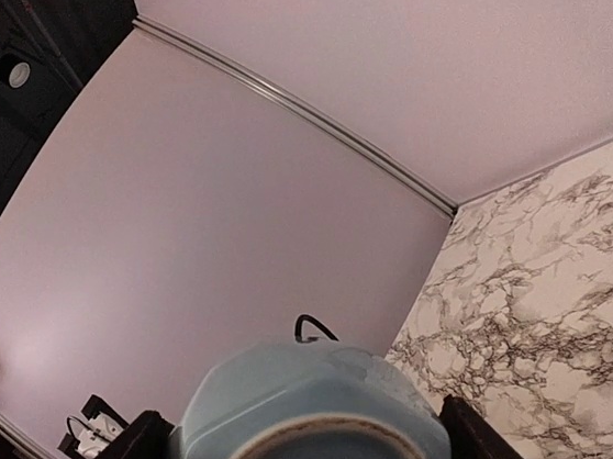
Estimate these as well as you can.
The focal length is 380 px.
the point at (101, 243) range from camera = 73.4 centimeters
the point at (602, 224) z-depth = 36.2 centimeters
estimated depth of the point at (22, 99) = 236.5 centimeters
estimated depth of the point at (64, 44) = 209.2 centimeters
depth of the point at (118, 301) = 72.0 centimeters
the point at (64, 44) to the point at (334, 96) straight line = 244.3 centimeters
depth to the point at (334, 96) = 77.2 centimeters
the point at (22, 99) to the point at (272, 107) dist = 280.0 centimeters
